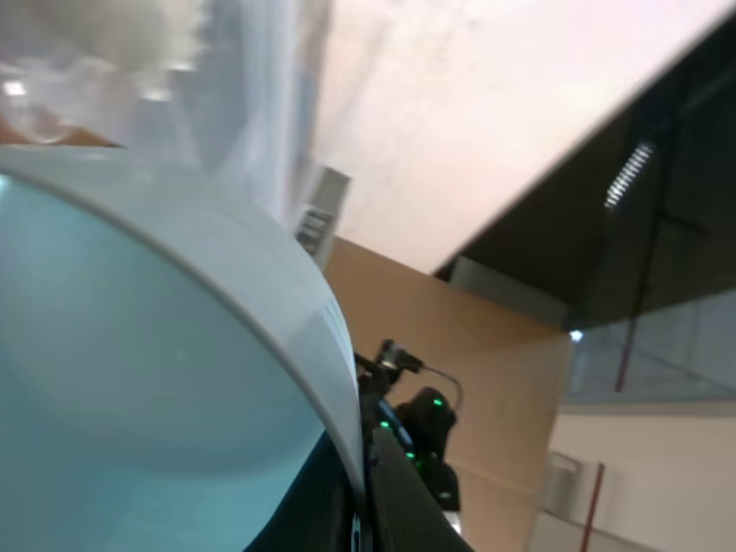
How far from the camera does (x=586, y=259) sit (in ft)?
4.289

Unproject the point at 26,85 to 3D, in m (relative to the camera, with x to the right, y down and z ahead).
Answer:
(-0.119, -0.066, 0.168)

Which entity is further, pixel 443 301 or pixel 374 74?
pixel 443 301

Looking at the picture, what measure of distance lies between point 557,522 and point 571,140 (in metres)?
1.767

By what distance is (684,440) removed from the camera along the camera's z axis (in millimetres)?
1584

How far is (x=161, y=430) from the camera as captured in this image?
13.8 centimetres

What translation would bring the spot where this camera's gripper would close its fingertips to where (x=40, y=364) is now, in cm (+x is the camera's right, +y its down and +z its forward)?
(-8.2, -1.1, 3.2)

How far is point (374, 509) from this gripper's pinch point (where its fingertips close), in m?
0.032

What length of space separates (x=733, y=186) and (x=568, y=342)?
23.30 inches

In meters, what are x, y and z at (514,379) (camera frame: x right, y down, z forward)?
(0.371, 0.263, 1.275)

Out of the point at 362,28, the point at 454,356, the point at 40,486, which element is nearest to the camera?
the point at 40,486

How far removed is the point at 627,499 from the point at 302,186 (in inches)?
66.00

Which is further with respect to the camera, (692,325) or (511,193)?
(692,325)

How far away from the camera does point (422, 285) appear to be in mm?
1285

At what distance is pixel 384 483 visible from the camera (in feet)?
0.228

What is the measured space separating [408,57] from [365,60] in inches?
2.43

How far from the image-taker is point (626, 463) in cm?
174.4

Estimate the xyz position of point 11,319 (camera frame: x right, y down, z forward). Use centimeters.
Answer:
(-8.9, 1.1, 12.0)

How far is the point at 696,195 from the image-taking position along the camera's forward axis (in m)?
1.385

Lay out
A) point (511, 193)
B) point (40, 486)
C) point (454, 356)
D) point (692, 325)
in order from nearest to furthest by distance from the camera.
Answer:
1. point (40, 486)
2. point (511, 193)
3. point (454, 356)
4. point (692, 325)

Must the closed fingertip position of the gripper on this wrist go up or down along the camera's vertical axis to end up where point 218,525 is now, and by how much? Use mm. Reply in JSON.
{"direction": "down", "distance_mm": 35}

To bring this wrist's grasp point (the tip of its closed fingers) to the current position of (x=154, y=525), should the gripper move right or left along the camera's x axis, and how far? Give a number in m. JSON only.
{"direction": "left", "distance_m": 0.055}

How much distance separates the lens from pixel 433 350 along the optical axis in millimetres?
1243

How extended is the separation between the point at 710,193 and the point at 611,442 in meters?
0.940

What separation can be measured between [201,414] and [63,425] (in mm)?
37

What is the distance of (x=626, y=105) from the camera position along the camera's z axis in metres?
0.604
